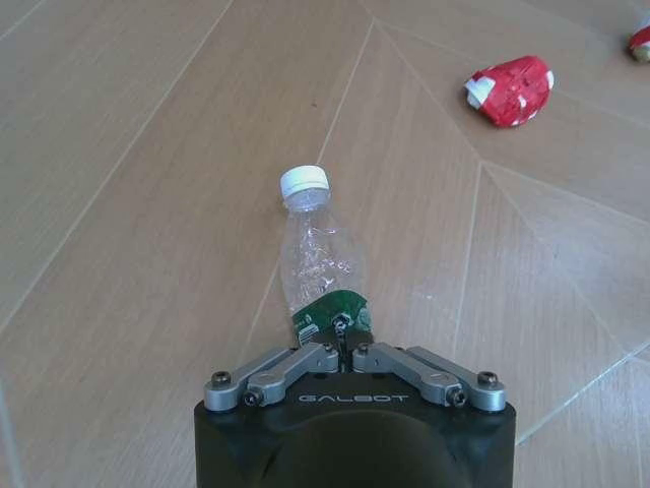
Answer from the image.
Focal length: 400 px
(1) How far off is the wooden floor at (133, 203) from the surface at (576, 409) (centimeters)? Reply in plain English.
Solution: ~35.8 cm
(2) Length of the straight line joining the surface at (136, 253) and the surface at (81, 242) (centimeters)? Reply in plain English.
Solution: Close to 3.7 cm.
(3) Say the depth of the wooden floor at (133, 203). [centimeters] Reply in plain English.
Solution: The depth is 29.2 cm.
